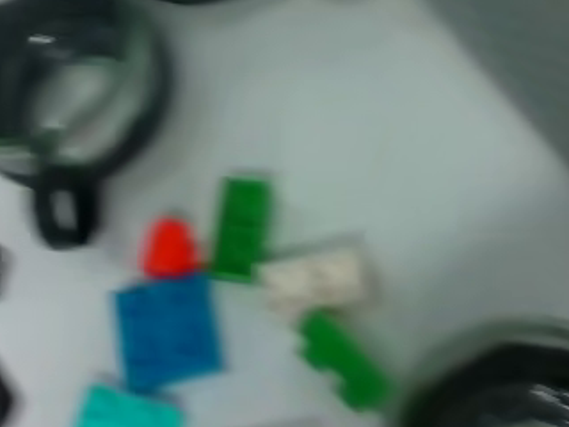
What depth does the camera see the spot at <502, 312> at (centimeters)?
About 31 centimeters
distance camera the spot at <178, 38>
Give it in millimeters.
About 370 millimeters
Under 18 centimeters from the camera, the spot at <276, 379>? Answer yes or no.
No
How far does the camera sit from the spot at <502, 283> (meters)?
About 0.32 meters
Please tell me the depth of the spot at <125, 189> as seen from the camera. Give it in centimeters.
About 35 centimeters
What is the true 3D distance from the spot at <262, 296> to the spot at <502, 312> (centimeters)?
About 7 centimeters
